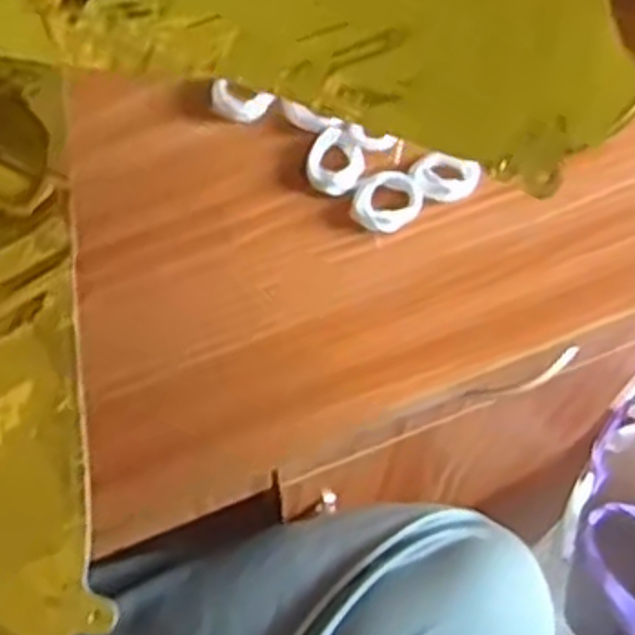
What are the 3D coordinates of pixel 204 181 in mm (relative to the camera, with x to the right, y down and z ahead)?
(-56, -67, 520)

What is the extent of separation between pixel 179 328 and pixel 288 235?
0.231 feet

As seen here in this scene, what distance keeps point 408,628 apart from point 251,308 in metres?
0.244

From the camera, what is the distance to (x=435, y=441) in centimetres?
72.2

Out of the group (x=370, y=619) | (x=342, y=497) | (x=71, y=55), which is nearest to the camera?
(x=71, y=55)

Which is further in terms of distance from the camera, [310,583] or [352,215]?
[310,583]

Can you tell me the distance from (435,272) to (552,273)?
56mm

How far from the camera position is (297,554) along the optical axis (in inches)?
26.27

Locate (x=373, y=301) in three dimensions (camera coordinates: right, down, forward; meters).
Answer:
(0.027, -0.008, 0.490)

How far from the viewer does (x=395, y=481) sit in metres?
0.750

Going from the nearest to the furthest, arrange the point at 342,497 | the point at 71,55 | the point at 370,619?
1. the point at 71,55
2. the point at 370,619
3. the point at 342,497

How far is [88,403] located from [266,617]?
24.2cm

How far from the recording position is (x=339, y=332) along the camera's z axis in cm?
48.2

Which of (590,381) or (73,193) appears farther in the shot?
(590,381)

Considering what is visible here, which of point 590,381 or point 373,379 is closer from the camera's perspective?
point 373,379

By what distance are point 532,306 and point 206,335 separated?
0.507ft

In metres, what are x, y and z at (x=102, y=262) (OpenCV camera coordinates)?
(-0.103, -0.026, 0.501)

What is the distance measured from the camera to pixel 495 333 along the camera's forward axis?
1.587 feet

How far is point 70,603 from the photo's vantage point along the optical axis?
43.9 cm

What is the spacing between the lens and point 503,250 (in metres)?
0.501

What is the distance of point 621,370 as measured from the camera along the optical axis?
76.8cm

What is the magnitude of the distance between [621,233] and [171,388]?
0.758ft

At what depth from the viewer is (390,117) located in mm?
462
